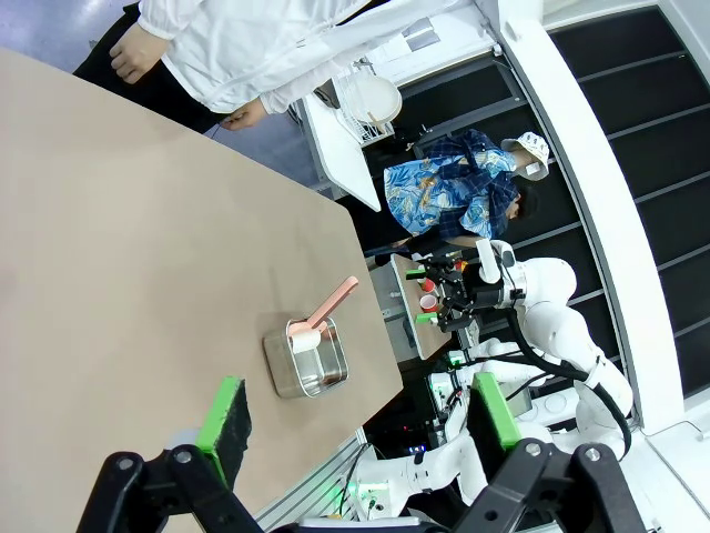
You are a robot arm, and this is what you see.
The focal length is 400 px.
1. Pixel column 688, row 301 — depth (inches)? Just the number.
128.0
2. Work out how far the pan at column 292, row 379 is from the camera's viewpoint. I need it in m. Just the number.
0.585
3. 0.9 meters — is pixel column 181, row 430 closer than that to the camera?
yes
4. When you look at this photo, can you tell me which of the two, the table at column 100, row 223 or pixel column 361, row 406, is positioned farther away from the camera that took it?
pixel column 361, row 406
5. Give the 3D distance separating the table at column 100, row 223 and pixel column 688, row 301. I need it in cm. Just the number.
483.6
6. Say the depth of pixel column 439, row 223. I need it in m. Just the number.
2.030
